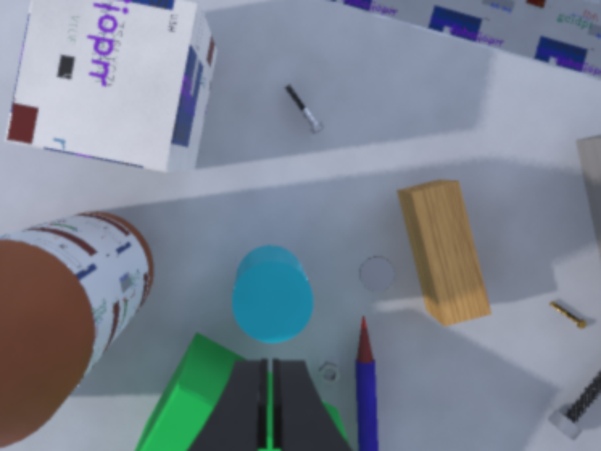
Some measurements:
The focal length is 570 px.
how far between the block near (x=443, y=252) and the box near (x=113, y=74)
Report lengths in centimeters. It comes to 17.3 cm.
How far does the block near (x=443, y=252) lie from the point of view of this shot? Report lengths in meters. Close to 0.280 m.
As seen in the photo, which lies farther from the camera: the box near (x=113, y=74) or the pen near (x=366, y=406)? It's the pen.
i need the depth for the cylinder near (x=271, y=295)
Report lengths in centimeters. The cylinder near (x=271, y=295) sits about 25.5 cm away.
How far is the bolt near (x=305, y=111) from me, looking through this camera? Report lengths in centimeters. Roughly 29.0 cm.
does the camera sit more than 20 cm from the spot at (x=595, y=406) yep
